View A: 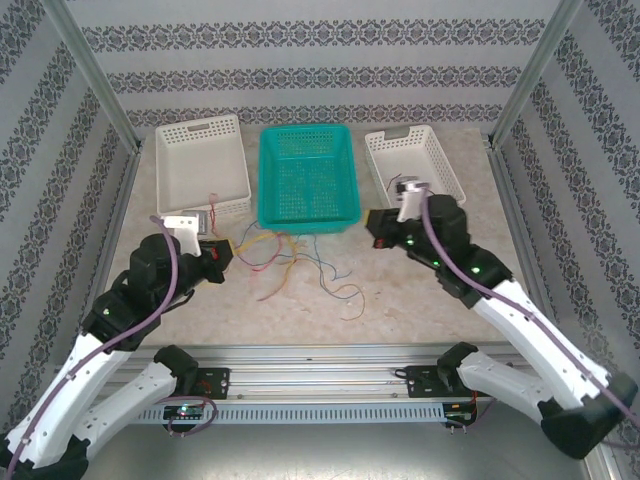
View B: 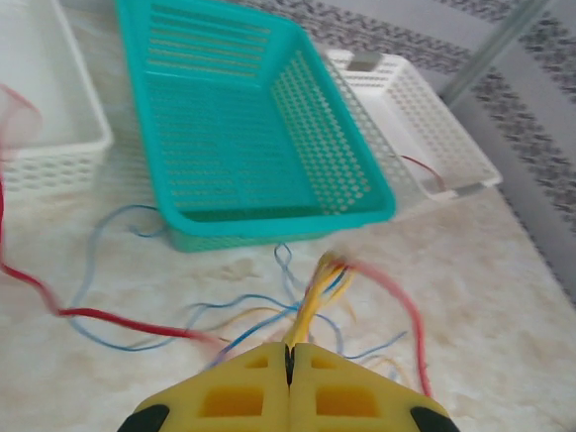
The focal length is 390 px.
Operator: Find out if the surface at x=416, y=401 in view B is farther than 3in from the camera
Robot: No.
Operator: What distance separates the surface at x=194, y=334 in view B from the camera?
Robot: 14.5in.
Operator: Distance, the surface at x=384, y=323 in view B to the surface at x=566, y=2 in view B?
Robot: 28.5in.
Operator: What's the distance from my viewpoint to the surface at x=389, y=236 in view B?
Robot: 22.2in.
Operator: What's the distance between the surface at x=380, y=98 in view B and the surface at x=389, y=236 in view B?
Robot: 12.9in.
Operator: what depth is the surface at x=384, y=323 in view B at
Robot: 18.6in.
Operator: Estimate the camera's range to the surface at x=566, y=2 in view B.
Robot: 29.0in.
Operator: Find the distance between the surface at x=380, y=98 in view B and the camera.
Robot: 30.1in.
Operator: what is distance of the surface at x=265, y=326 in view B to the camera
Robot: 15.9in.
